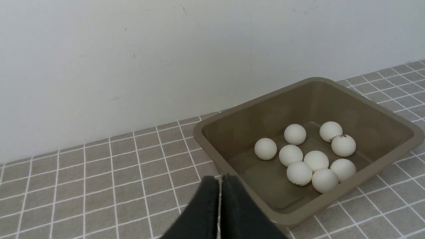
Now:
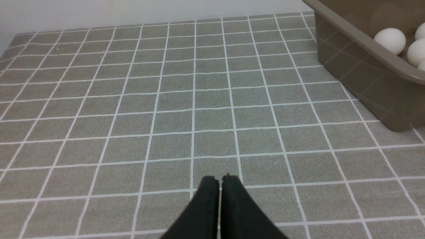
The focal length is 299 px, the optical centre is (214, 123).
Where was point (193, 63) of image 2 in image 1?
[111, 192]
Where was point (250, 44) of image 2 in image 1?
[160, 161]
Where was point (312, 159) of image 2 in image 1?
out of view
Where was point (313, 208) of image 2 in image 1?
out of view
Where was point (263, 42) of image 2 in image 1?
[171, 156]
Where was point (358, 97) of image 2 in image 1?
hidden
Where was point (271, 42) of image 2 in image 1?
[178, 155]
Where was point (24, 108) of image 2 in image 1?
out of view
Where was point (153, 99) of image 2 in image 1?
out of view
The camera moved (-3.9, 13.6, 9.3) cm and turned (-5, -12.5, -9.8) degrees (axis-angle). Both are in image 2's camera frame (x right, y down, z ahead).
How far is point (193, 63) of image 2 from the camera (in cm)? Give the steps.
Match in image 1: (111, 192)
Lens distortion: small
With the camera's turn undone = (111, 192) rotated by (5, 12.5, 9.8) degrees = (173, 150)
Parallax in y = 150 - 63 = 87 px
Pixels from centre = 150 - 123 = 27 px
Depth = (focal length × move down - pixels from centre × move ahead) / parallax = (299 × 13.6 - 27 × 9.3) / 87 = (4066.4 - 251.1) / 87 = 3815.3 / 87 = 43.9 cm
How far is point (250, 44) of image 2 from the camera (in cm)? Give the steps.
Match in image 1: (160, 161)
Lens distortion: small
With the camera's turn undone = (160, 161) rotated by (5, 12.5, 9.8) degrees = (222, 130)
Parallax in y = 130 - 44 = 86 px
Pixels from centre = 130 - 123 = 7 px
Depth = (focal length × move down - pixels from centre × move ahead) / parallax = (299 × 13.6 - 7 × 9.3) / 86 = (4066.4 - 65.1) / 86 = 4001.3 / 86 = 46.5 cm
